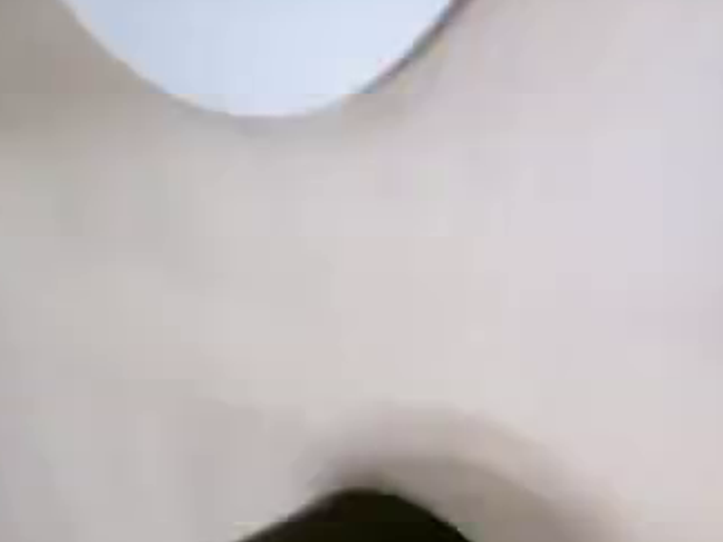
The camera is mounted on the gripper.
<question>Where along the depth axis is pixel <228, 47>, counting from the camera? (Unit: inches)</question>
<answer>About 8 in.</answer>
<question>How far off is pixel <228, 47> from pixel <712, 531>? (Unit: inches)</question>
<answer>About 7 in.</answer>
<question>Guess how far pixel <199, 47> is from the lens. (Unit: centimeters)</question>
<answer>About 21 cm.</answer>
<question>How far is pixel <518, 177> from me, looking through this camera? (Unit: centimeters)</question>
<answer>About 17 cm.</answer>
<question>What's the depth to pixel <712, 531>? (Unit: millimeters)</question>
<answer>About 176 mm.</answer>
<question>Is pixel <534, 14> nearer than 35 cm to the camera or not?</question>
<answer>Yes.</answer>
